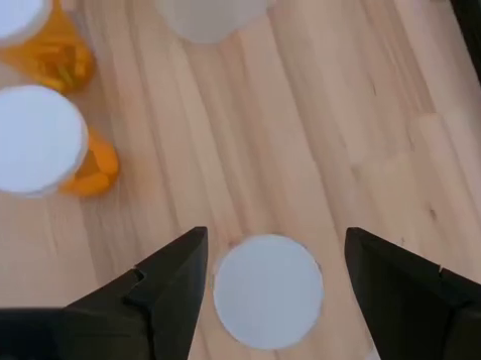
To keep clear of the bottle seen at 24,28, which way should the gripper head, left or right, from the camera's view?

right

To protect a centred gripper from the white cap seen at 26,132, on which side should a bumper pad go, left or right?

left

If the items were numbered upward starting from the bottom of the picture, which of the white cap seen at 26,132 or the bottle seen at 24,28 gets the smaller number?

the white cap

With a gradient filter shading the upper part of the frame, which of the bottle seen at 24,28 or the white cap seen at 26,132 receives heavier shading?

the bottle

